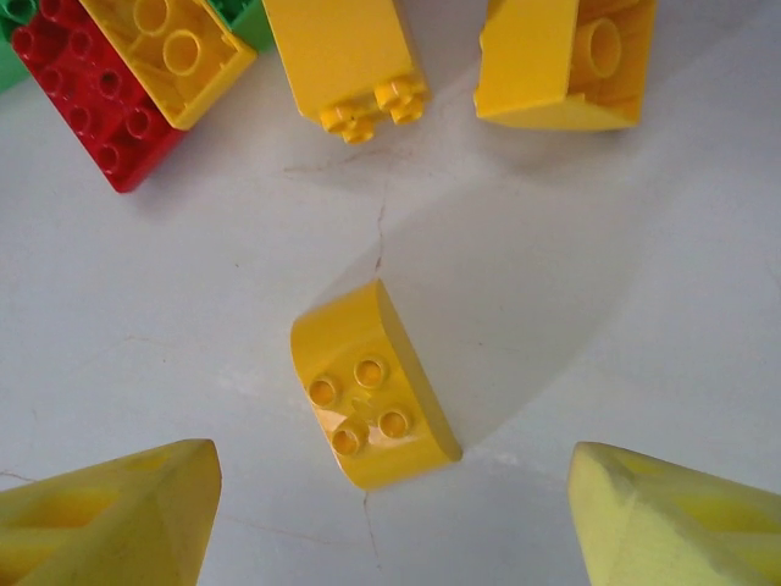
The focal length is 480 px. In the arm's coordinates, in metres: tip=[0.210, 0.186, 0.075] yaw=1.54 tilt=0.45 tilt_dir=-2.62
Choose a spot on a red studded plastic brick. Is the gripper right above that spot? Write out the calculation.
Red studded plastic brick: at (104, 104)
Going straight down, the gripper lands at: (435, 391)
Offset right in the picture ≈ -0.106 m
Offset up in the picture ≈ 0.088 m
Picture right, in the arm's axes = (cos(yaw), sin(yaw)) = (cos(1.54), sin(1.54)) = (0.031, 1.000)
Picture up, in the arm's axes = (-sin(yaw), cos(yaw)) = (-1.000, 0.031)
Move = offset right × picture right + offset up × picture up = -0.106 × (0.031, 1.000) + 0.088 × (-1.000, 0.031) = (-0.091, -0.103) m
New position = tip + move = (0.210, 0.186) + (-0.091, -0.103) = (0.119, 0.083) m
Length of the move = √((-0.091)² + (-0.103)²) = 0.137 m
Lined up (within 0.02 m)? 0.137 ≥ 0.02, so no
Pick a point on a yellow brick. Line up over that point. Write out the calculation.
Yellow brick: at (350, 64)
Going straight down, the gripper lands at: (435, 391)
Offset right in the picture ≈ -0.019 m
Offset up in the picture ≈ 0.087 m
Picture right, in the arm's axes = (cos(yaw), sin(yaw)) = (cos(1.54), sin(1.54)) = (0.031, 1.000)
Picture up, in the arm's axes = (-sin(yaw), cos(yaw)) = (-1.000, 0.031)
Move = offset right × picture right + offset up × picture up = -0.019 × (0.031, 1.000) + 0.087 × (-1.000, 0.031) = (-0.088, -0.016) m
New position = tip + move = (0.210, 0.186) + (-0.088, -0.016) = (0.122, 0.170) m
Length of the move = √((-0.088)² + (-0.016)²) = 0.089 m
Already lined up (within 0.02 m)? 0.089 ≥ 0.02, so no
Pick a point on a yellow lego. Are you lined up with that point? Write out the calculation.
Yellow lego: at (378, 412)
Going straight down, the gripper lands at: (435, 391)
Offset right in the picture ≈ -0.015 m
Offset up in the picture ≈ -0.004 m
Picture right, in the arm's axes = (cos(yaw), sin(yaw)) = (cos(1.54), sin(1.54)) = (0.031, 1.000)
Picture up, in the arm's axes = (-sin(yaw), cos(yaw)) = (-1.000, 0.031)
Move = offset right × picture right + offset up × picture up = -0.015 × (0.031, 1.000) + (-0.004) × (-1.000, 0.031) = (0.004, -0.015) m
New position = tip + move = (0.210, 0.186) + (0.004, -0.015) = (0.214, 0.171) m
Length of the move = √(0.004² + (-0.015)²) = 0.016 m
Lined up (within 0.02 m)? 0.016 < 0.02, so yes
